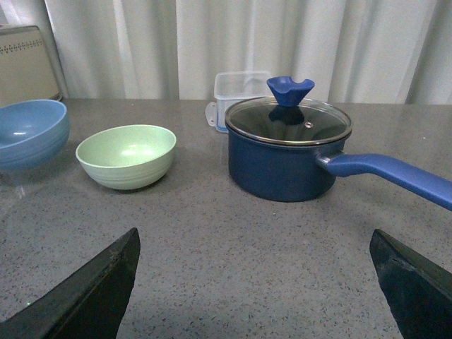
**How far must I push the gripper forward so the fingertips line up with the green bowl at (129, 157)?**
approximately 12.6 inches

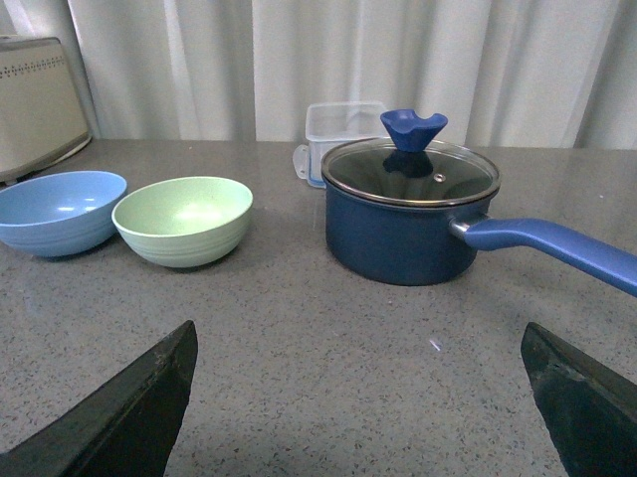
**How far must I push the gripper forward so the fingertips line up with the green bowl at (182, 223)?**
approximately 12.4 inches

